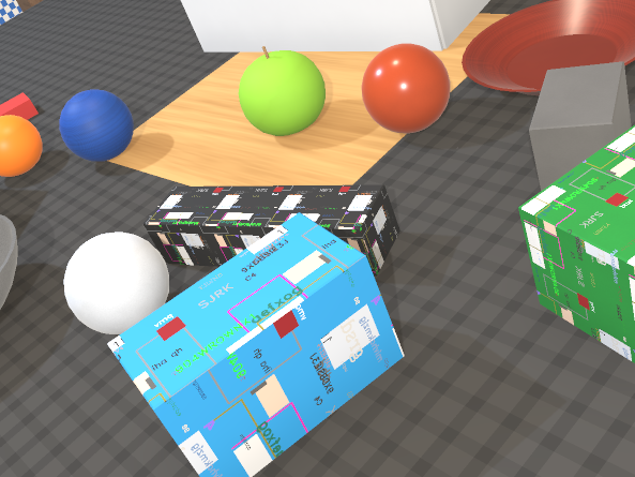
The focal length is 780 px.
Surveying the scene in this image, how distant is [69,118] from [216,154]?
0.464ft

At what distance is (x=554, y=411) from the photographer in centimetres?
36.7

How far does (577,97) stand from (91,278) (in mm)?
317

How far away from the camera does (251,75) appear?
62.9cm

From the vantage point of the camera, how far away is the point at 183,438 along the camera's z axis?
36.2 centimetres

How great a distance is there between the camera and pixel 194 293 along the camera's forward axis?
1.323 feet

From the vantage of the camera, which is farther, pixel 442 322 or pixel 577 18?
pixel 577 18

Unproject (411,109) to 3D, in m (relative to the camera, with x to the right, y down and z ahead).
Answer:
(0.068, -0.093, 0.562)

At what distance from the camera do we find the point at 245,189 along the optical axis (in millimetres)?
540

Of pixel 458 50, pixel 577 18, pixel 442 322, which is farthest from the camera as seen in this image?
pixel 458 50

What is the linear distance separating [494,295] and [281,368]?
135 millimetres

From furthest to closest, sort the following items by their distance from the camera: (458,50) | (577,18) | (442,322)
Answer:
(458,50)
(577,18)
(442,322)

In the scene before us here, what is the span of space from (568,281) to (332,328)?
0.118 m

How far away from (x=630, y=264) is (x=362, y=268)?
0.123 metres

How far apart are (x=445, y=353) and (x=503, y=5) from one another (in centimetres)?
42.6

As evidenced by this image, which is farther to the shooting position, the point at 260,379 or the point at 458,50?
the point at 458,50

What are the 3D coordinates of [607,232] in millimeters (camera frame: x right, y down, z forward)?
(130, -3, 347)

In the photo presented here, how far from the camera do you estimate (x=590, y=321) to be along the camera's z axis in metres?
0.384

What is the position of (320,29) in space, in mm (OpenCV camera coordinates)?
(3, -203, 759)

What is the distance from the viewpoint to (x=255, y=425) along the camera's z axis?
38.3 centimetres

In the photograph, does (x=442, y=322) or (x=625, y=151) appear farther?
(x=442, y=322)

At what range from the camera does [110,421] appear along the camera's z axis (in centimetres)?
46.2

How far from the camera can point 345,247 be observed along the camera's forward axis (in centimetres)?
39.1
